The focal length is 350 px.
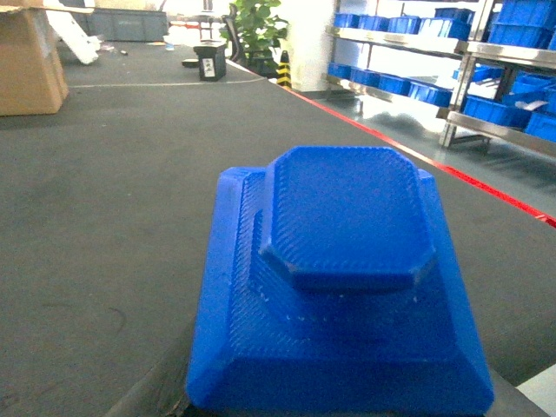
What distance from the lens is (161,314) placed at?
0.364 metres

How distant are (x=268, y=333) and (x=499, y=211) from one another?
661mm

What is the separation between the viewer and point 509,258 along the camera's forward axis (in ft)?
1.604

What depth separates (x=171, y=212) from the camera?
542 mm

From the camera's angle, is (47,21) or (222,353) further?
(47,21)

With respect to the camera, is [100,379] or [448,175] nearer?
[100,379]

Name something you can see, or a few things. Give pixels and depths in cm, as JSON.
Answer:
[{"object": "dark belt", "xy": [105, 200], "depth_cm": 56.5}, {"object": "cardboard box", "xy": [30, 61], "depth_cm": 86.3}]

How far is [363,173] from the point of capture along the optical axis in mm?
67

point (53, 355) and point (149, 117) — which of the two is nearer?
point (53, 355)

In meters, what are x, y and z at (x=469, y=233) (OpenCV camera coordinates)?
(0.282, 0.024, 0.539)

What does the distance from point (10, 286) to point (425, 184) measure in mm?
467

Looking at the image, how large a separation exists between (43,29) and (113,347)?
3.250 feet

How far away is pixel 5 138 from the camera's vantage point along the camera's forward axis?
0.774m

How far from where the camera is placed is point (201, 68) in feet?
4.654

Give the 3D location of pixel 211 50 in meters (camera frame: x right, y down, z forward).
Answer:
(-0.298, -0.667, 1.396)

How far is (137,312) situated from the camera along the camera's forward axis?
0.366 meters

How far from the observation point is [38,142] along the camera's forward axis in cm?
76.4

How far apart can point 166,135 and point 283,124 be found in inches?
12.42
